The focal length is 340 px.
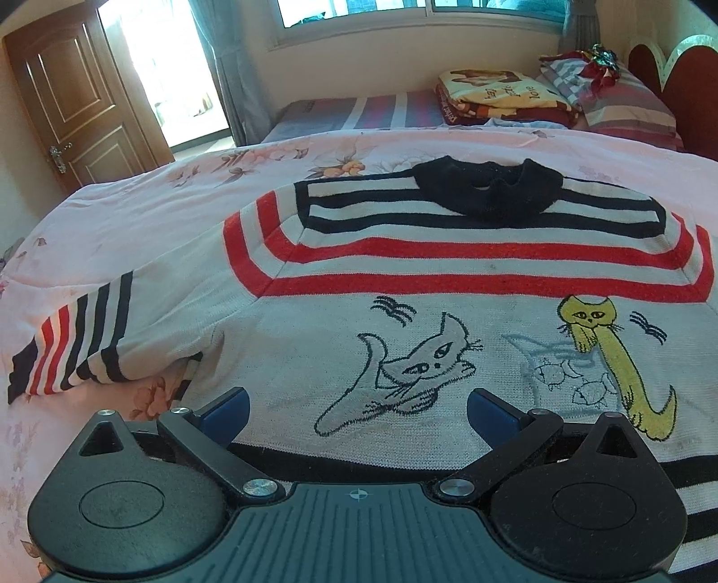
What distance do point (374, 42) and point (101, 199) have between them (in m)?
1.54

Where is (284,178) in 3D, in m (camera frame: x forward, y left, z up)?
(0.386, 0.095, 0.163)

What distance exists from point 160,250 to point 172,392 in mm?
209

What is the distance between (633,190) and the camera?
25.8cm

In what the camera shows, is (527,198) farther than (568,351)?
Yes

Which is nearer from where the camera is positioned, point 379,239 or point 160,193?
point 379,239

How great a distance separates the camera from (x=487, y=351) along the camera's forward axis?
0.19 m

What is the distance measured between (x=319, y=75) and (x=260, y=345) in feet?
5.98

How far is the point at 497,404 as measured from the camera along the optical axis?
112 mm

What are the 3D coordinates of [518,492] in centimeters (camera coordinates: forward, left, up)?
(5.6, -3.2, -3.7)

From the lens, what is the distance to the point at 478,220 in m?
0.27

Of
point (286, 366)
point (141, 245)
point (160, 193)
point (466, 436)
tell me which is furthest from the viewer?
point (160, 193)

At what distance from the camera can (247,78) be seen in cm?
143.7

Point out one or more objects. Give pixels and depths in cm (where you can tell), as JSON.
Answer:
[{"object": "folded blanket", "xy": [494, 96], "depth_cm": 98.2}, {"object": "black collar", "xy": [487, 190], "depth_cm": 29.0}, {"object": "yellow cat", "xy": [610, 354], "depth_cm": 17.0}, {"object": "grey cat", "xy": [404, 377], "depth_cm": 19.2}, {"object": "sweater", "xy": [449, 287], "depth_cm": 22.9}, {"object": "striped pillow", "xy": [624, 105]}]

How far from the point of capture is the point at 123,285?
306mm

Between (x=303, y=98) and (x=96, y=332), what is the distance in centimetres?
180.1

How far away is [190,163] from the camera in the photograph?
48.6 centimetres

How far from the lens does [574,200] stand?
269 mm
